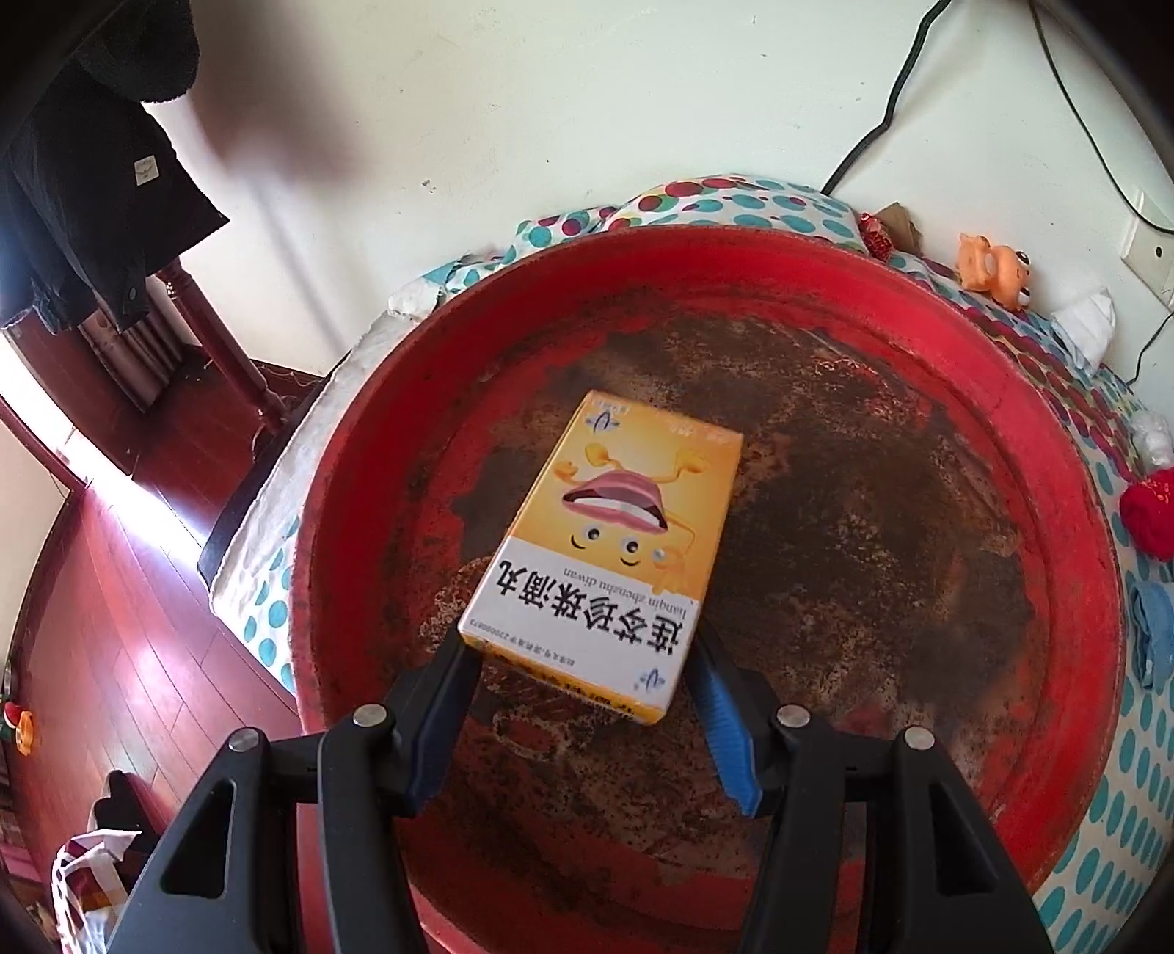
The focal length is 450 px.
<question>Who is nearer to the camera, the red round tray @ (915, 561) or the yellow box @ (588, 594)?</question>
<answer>the yellow box</answer>
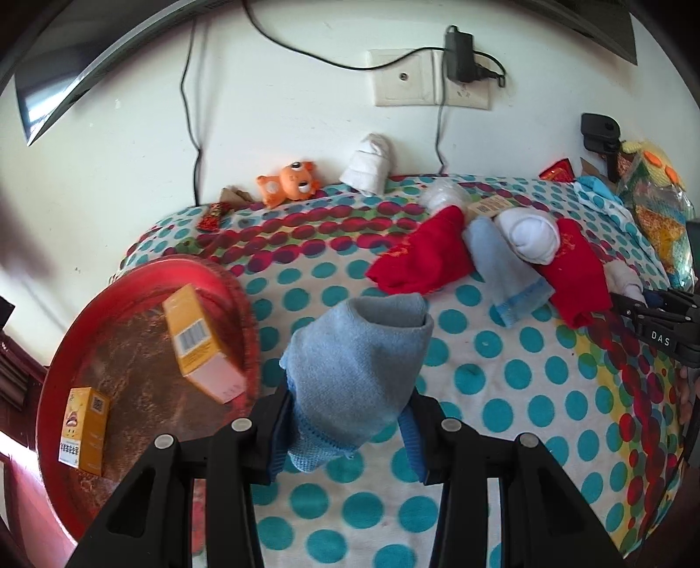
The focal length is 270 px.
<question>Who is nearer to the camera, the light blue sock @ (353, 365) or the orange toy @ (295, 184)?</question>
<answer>the light blue sock</answer>
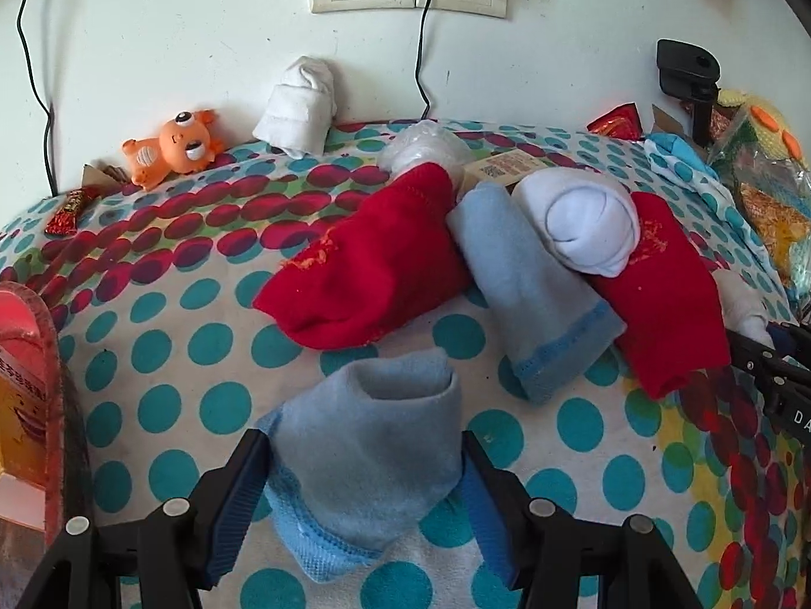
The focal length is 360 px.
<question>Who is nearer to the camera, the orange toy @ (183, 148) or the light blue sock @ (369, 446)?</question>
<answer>the light blue sock</answer>
